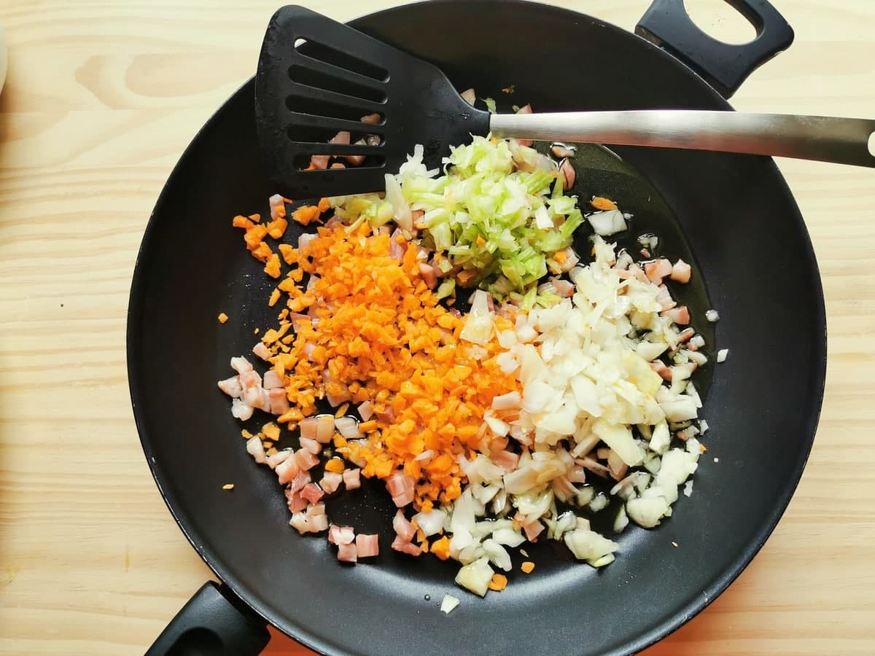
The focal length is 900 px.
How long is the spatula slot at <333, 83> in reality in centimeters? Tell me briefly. 4.1 cm or so.
